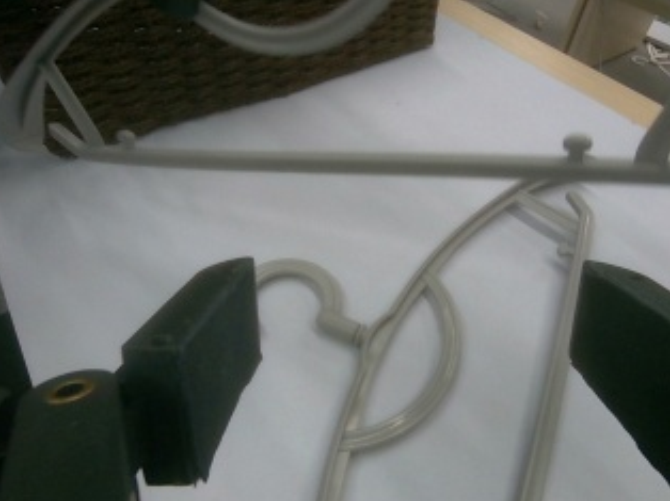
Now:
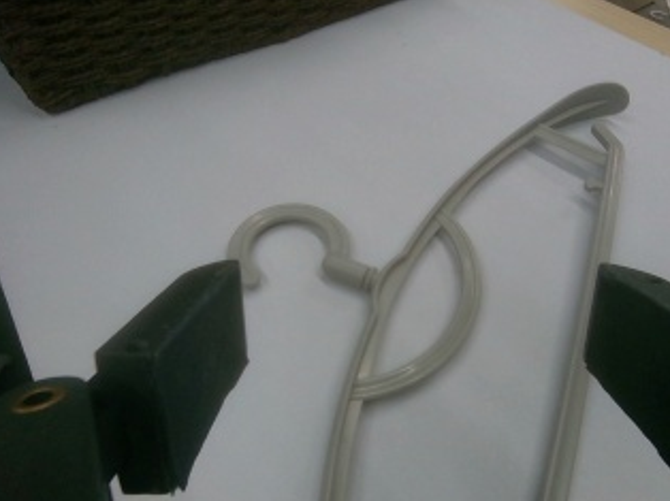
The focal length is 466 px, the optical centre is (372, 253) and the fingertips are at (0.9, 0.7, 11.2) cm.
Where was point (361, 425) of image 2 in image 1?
[347, 476]
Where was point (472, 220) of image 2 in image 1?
[455, 280]
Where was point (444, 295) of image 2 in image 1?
[427, 351]
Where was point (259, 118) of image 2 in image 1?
[260, 172]
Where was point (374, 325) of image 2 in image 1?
[362, 378]
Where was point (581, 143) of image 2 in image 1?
[556, 210]
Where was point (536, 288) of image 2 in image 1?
[511, 346]
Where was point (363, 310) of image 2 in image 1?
[353, 364]
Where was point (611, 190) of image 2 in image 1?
[581, 257]
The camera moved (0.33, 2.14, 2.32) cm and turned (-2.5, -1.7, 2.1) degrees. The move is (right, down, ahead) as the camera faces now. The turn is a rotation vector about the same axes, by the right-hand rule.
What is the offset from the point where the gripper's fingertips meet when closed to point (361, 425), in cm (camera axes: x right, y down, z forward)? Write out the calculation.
Same point in image 1: (347, 476)
Lens distortion: small
Without the rotation = (347, 476) rotated by (2.5, 1.7, -2.1) degrees = (369, 452)
Disparity in y = 452 − 425 = 27 px
Pixels from centre = 452 − 253 = 199 px
Depth = (focal length × move down − pixels from centre × move ahead) / disparity = (466 × 2.14 − 199 × 2.32) / 27 = (997.24 − 461.68) / 27 = 535.56 / 27 = 19.8 cm
Right of the camera = (x − centre x) × depth / focal length = (361 − 372) × 19.8 / 466 = -0.5 cm
Down from the camera = (y − centre y) × depth / focal length = (425 − 253) × 19.8 / 466 = 7.3 cm
From the fingertips = (right, down, depth) − fingertips = (-0.5, 7.3, 19.8) − (0.9, 0.7, 11.2) = (-1.4, 6.6, 8.6) cm
Would closing now pinch that exact spot? no
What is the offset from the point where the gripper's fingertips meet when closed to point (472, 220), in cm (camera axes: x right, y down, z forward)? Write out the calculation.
Same point in image 1: (455, 280)
Lens distortion: small
Without the rotation = (455, 280) rotated by (2.5, 1.7, -2.1) degrees = (470, 256)
Disparity in y = 256 − 220 = 36 px
Pixels from centre = 256 − 253 = 3 px
Depth = (focal length × move down − pixels from centre × move ahead) / disparity = (466 × 2.14 − 3 × 2.32) / 36 = (997.24 − 6.96) / 36 = 990.28 / 36 = 27.5 cm
Right of the camera = (x − centre x) × depth / focal length = (472 − 372) × 27.5 / 466 = 5.9 cm
Down from the camera = (y − centre y) × depth / focal length = (220 − 253) × 27.5 / 466 = -1.9 cm
From the fingertips = (right, down, depth) − fingertips = (5.9, -1.9, 27.5) − (0.9, 0.7, 11.2) = (5.0, -2.6, 16.3) cm
Would closing now pinch that exact spot? no
